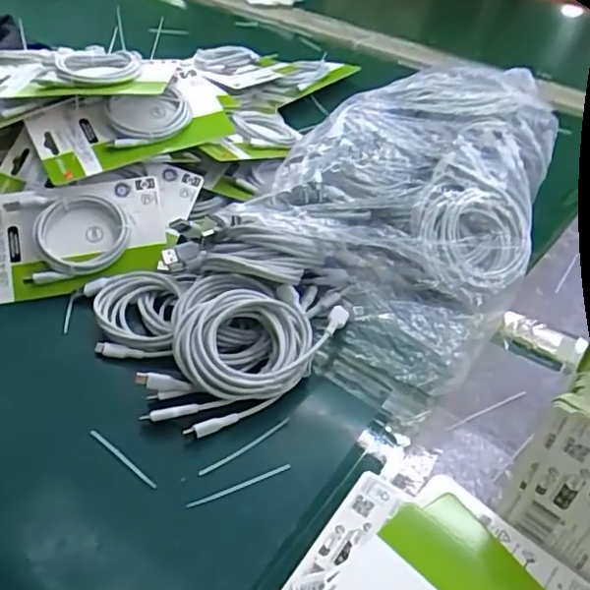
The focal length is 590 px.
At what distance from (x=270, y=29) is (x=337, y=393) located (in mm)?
822

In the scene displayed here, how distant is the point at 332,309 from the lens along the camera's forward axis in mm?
484

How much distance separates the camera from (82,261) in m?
0.519

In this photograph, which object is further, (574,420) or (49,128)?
(49,128)

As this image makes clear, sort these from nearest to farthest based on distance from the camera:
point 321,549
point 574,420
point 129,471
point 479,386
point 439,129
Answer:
point 574,420 < point 321,549 < point 129,471 < point 479,386 < point 439,129

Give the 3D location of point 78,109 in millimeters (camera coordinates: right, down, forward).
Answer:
(-206, -176, 563)

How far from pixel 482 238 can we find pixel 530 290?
7.4cm

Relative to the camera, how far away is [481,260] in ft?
1.608

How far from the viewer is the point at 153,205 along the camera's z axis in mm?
552

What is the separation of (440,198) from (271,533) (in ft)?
0.968

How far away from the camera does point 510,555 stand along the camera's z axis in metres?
0.345

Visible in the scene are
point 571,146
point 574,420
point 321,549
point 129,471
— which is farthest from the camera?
point 571,146

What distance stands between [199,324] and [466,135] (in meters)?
0.289

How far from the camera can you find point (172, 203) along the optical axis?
1.855 ft

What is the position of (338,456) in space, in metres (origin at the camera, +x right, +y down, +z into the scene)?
(0.030, 0.110, 0.404)

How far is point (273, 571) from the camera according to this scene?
346 millimetres

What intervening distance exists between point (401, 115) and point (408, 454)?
30.8 cm

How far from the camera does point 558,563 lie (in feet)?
1.122

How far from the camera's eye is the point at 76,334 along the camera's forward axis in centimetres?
48.6

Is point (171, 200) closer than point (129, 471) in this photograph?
No

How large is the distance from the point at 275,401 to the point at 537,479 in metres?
0.182

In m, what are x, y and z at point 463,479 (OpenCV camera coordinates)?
(0.113, 0.123, 0.396)

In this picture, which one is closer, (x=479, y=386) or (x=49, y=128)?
(x=479, y=386)
